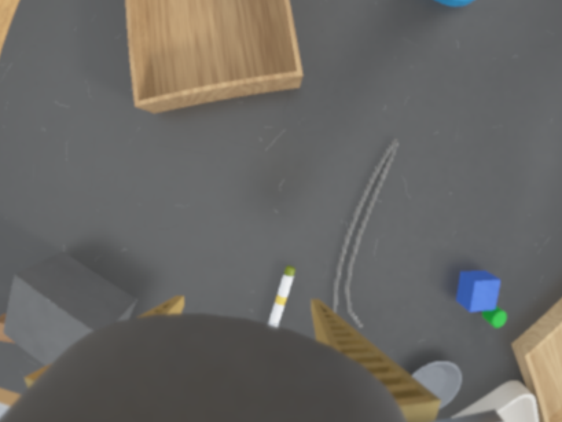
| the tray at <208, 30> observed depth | 30.8 cm |
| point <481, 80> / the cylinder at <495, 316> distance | 25.4 cm |
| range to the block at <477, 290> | 31.4 cm |
